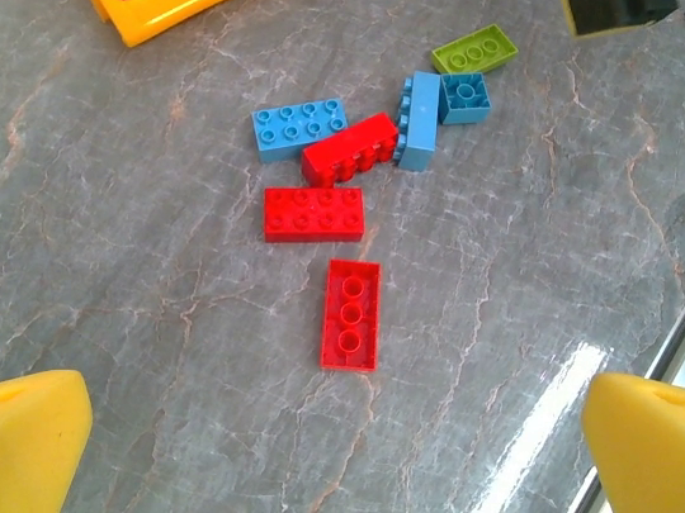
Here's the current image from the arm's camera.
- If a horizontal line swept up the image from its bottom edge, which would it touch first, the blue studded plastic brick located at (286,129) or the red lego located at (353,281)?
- The red lego
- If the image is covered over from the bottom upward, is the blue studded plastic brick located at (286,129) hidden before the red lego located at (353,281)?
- No
